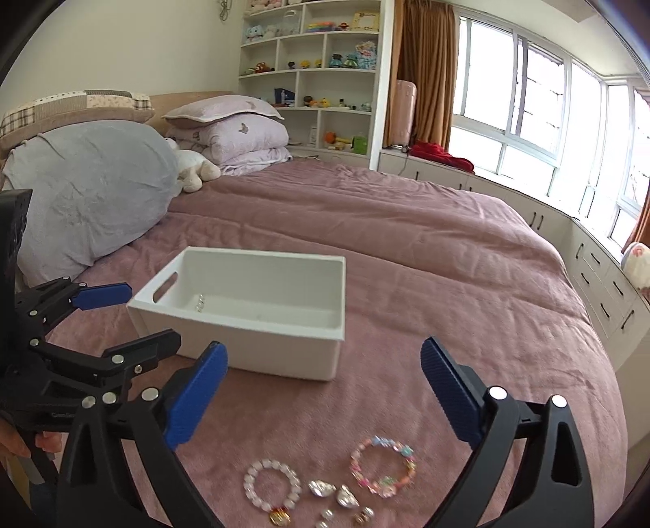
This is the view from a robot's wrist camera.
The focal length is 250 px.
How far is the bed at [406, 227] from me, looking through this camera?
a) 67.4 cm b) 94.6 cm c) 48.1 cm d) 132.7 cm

a

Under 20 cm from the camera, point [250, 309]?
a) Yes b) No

b

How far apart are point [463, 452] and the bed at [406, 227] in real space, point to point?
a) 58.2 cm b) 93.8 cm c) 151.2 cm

a

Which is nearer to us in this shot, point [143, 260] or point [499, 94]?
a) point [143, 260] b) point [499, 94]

a

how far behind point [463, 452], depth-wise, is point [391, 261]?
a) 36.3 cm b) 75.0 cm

a

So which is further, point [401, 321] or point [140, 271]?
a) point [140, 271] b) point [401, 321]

a

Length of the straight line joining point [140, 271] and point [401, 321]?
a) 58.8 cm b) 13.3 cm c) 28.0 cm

a

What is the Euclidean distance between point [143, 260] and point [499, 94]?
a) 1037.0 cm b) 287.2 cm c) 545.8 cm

b

